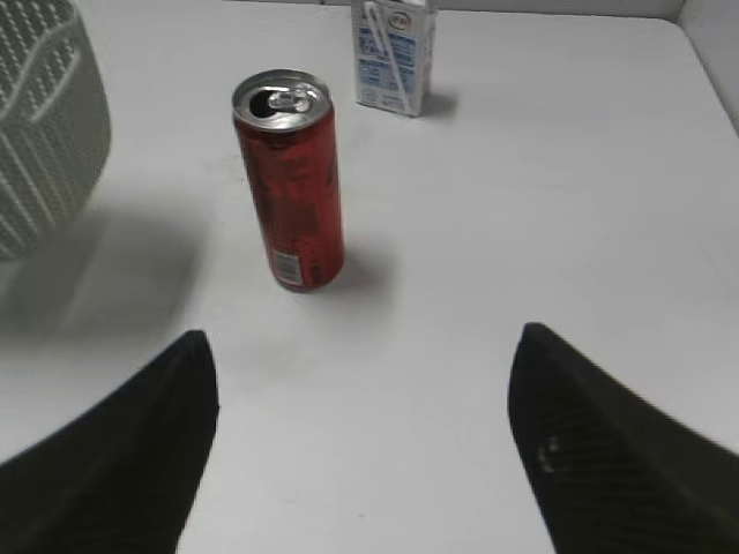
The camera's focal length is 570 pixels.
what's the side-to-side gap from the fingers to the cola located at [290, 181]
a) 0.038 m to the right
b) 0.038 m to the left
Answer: b)
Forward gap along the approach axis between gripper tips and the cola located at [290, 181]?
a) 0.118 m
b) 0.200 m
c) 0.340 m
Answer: b)
